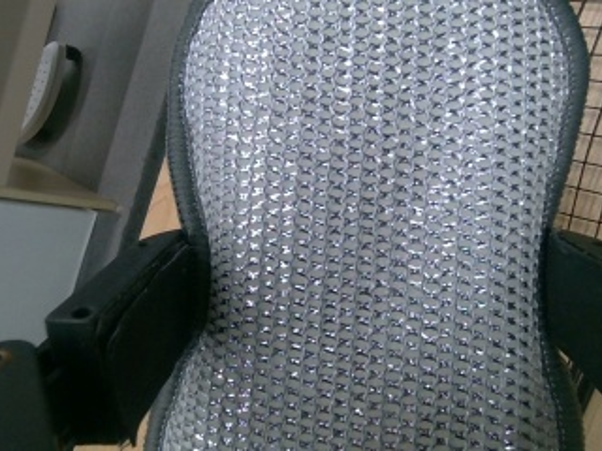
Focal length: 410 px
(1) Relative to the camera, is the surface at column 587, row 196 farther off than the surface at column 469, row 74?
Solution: yep
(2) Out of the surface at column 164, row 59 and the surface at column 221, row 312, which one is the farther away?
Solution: the surface at column 164, row 59
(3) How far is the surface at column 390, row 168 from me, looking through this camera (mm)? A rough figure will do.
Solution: around 81 millimeters
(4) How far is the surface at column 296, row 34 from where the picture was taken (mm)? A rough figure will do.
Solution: around 82 millimeters
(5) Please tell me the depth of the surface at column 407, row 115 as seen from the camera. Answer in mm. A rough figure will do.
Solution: around 80 millimeters
